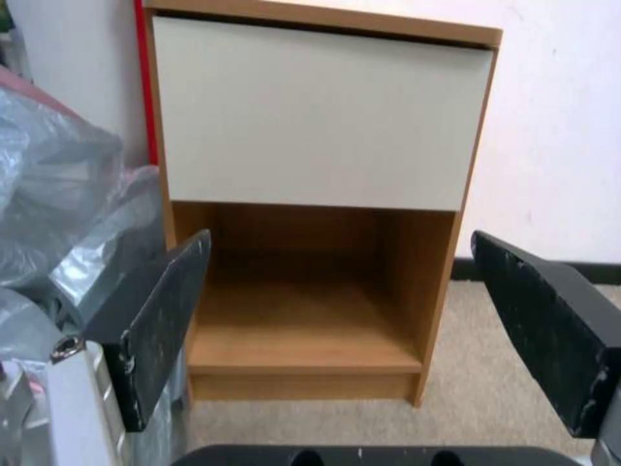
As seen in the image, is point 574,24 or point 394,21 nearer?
point 394,21

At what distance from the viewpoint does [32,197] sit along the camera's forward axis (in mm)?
348

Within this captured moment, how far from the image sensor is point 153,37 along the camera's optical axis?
1.042 ft

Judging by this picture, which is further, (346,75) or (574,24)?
(574,24)

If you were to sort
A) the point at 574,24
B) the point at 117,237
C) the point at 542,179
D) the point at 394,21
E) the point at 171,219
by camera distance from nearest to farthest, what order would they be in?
1. the point at 394,21
2. the point at 171,219
3. the point at 117,237
4. the point at 574,24
5. the point at 542,179

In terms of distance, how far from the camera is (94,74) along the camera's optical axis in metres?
0.842

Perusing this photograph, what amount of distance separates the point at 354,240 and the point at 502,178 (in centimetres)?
39.4

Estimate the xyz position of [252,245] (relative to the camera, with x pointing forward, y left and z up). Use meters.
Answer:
(0.742, 0.135, -0.021)

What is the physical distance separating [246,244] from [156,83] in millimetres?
432

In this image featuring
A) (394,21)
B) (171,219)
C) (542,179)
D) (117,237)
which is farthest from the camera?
(542,179)

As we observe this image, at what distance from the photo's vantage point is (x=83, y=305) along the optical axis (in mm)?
403

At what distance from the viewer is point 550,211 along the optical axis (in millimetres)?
824

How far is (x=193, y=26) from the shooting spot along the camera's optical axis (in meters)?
0.312

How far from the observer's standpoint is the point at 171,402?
425 mm

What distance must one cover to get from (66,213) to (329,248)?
0.509 meters

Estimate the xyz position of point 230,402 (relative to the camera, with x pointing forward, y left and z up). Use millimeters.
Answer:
(514, 130, -207)

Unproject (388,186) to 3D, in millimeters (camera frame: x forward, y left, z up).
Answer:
(390, -96, 43)

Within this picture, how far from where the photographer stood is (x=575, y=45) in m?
0.695

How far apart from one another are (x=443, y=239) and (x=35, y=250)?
0.520m

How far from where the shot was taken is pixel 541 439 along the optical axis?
1.711 feet

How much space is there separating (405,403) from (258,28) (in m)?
0.489

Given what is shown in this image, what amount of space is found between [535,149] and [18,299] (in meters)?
0.985
